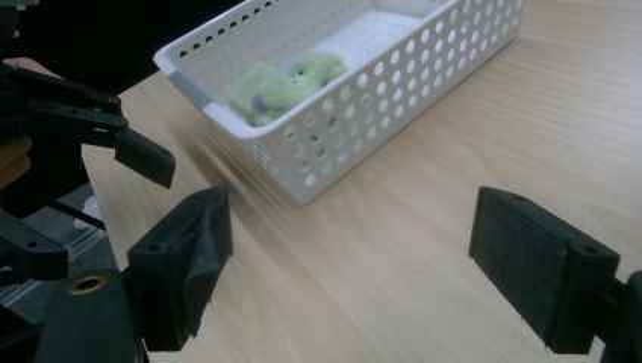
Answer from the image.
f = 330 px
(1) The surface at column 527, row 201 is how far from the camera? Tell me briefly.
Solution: About 8.4 cm from the camera.
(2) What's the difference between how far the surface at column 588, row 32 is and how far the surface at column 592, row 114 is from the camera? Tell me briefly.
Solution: About 5.7 cm.
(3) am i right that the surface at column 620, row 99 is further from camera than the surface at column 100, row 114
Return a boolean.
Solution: true
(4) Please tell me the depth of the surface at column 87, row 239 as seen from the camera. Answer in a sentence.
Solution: The surface at column 87, row 239 sits about 121.6 cm away.
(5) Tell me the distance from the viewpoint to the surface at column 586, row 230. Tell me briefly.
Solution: Around 18.1 cm.
